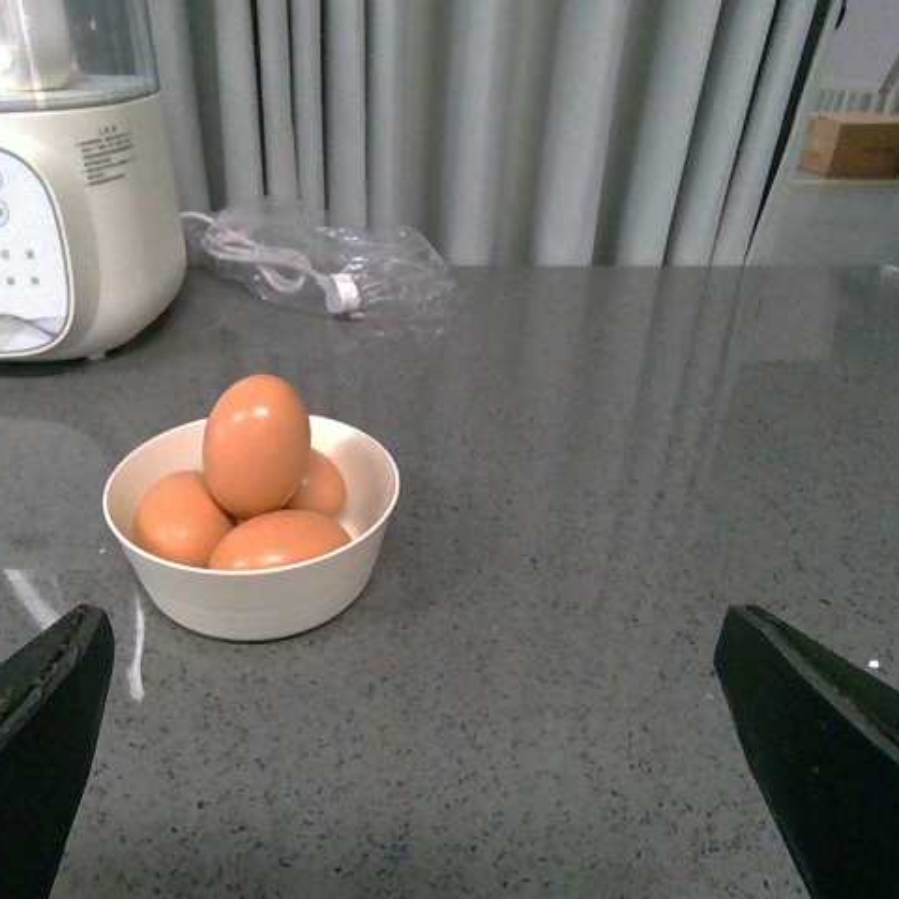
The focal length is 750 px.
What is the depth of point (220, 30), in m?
0.621
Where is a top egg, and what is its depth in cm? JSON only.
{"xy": [257, 426], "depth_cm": 28.0}
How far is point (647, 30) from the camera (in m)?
0.634
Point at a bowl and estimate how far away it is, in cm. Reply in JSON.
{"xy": [270, 604], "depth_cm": 26.3}
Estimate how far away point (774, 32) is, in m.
0.618
